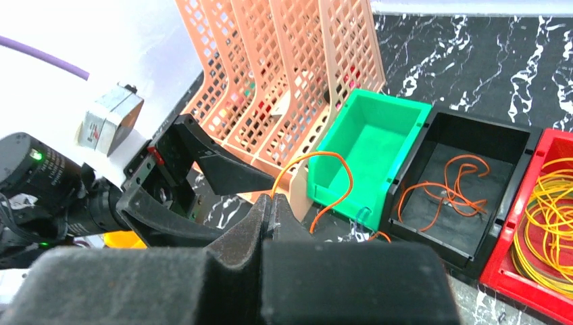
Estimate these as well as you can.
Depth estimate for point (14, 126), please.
592 millimeters

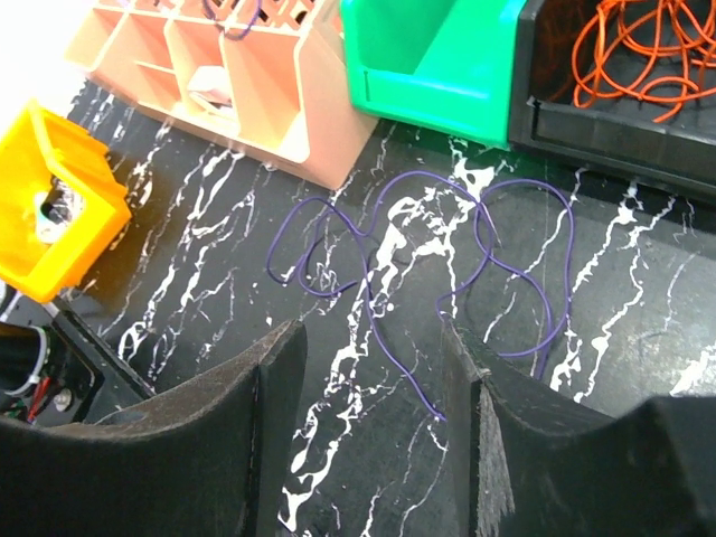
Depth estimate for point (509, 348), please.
253 millimeters

